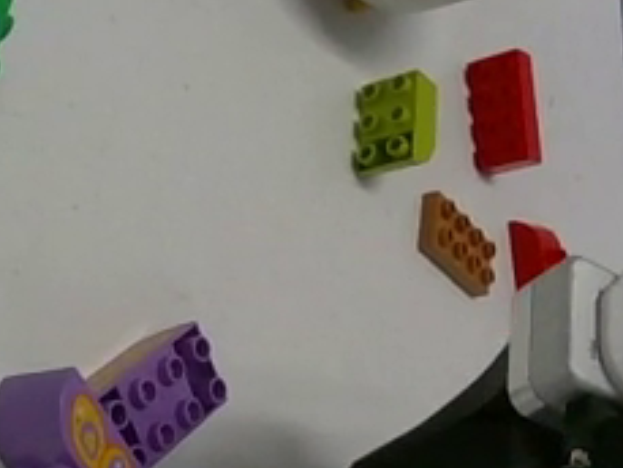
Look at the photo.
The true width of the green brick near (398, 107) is 38mm.
